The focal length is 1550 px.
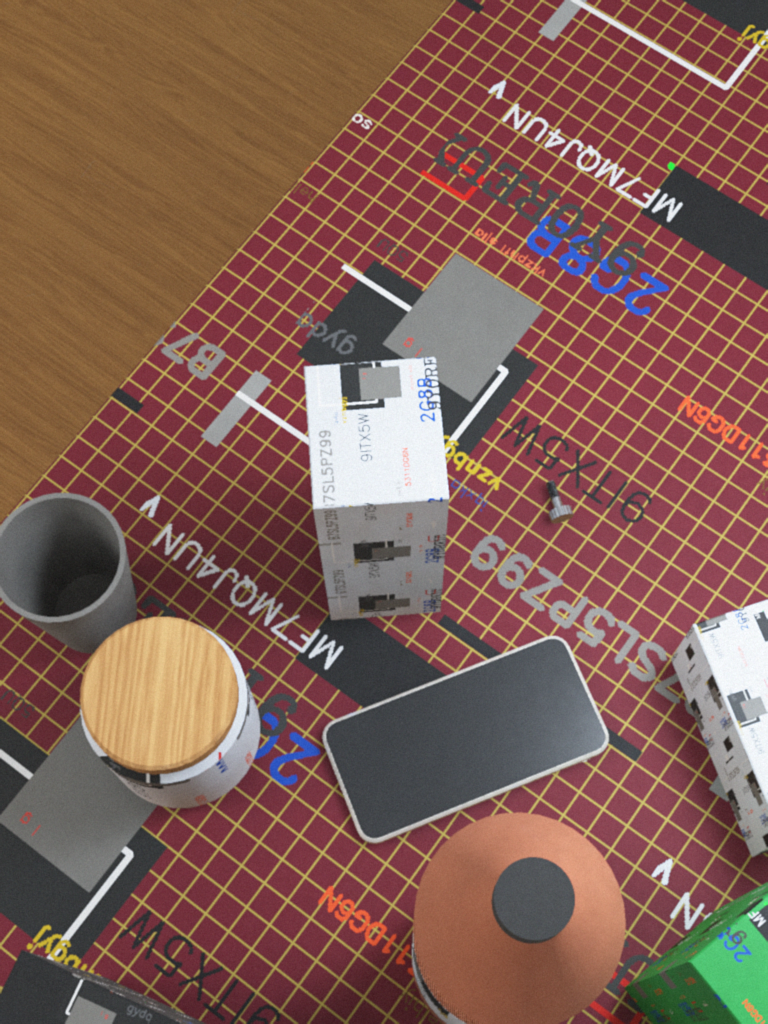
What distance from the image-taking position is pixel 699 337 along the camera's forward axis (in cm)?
99.3

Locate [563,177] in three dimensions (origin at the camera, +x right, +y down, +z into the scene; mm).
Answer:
(120, -223, 1035)

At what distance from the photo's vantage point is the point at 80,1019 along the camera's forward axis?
65.8 cm

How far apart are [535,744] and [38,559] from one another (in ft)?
1.003

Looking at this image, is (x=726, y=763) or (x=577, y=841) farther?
(x=726, y=763)

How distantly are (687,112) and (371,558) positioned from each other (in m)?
0.428

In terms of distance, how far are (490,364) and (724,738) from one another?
28.2 cm

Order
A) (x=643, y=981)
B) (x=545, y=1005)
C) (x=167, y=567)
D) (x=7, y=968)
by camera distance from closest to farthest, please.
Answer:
(x=545, y=1005)
(x=643, y=981)
(x=7, y=968)
(x=167, y=567)

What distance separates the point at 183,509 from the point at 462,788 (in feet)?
0.796

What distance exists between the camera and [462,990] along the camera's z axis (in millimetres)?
625

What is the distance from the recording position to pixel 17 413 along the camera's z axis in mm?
2016

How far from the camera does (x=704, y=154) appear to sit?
1040 mm

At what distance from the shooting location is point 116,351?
2045 millimetres

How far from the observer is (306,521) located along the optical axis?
3.130 ft

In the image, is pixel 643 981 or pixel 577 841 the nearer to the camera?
pixel 577 841

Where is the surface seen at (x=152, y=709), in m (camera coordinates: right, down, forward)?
(-0.121, 0.103, 0.807)

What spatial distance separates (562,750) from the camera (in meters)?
0.895
